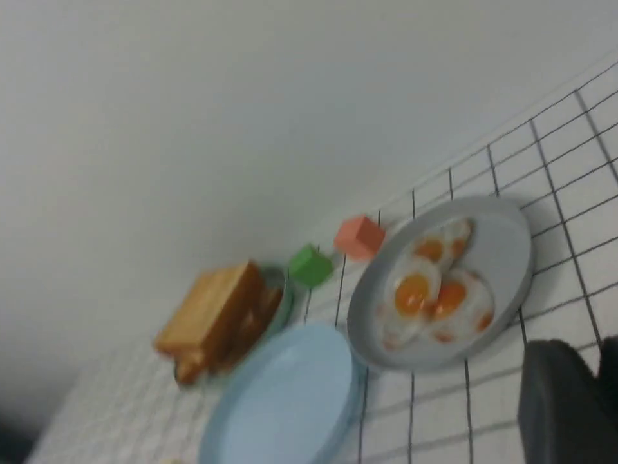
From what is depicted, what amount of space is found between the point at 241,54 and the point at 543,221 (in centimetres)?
32.1

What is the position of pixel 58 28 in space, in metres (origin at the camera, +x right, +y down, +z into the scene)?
(-0.239, -0.194, 0.583)

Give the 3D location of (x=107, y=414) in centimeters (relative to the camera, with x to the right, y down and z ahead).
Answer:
(-28.2, 25.5, 83.8)

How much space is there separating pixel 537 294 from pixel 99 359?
2.595 ft

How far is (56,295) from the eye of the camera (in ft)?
2.87

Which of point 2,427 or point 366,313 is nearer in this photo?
point 366,313

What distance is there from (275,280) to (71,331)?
0.41 meters

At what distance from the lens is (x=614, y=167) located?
0.44 meters

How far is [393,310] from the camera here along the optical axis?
1.677ft

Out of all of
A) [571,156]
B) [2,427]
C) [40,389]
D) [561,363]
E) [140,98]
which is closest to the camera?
[561,363]

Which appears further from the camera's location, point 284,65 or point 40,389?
point 40,389

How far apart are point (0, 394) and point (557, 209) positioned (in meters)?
1.02

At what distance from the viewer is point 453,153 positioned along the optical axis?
62.4 cm

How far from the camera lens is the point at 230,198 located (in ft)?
2.31

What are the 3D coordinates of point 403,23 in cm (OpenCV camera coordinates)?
(8.7, -19.0, 53.4)

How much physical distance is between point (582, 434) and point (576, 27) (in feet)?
1.73

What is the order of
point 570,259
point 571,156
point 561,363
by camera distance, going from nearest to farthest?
1. point 561,363
2. point 570,259
3. point 571,156

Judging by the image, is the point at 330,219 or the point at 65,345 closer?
the point at 330,219

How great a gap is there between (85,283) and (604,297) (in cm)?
69.6

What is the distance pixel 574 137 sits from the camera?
0.50 meters

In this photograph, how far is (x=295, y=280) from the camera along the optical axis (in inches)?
27.87

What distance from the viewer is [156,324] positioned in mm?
904

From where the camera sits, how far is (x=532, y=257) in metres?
0.42
